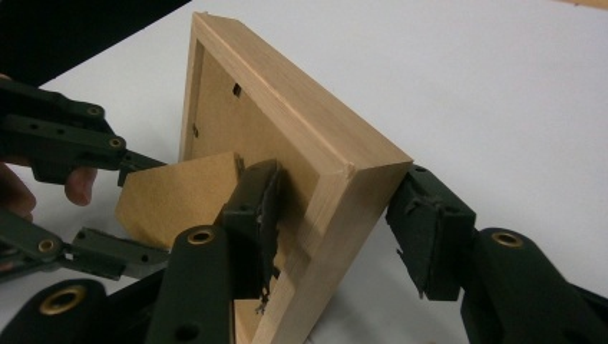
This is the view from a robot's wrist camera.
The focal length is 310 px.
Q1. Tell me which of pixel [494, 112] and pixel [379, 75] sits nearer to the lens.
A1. pixel [494, 112]

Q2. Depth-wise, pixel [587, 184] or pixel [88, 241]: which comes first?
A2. Pixel [88, 241] is in front.

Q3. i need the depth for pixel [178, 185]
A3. The depth is 0.143 metres.

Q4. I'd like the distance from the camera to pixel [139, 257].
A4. Around 0.135 metres.

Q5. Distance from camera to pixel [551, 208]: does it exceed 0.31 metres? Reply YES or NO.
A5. NO

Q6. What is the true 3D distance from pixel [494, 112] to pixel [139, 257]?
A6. 0.225 metres

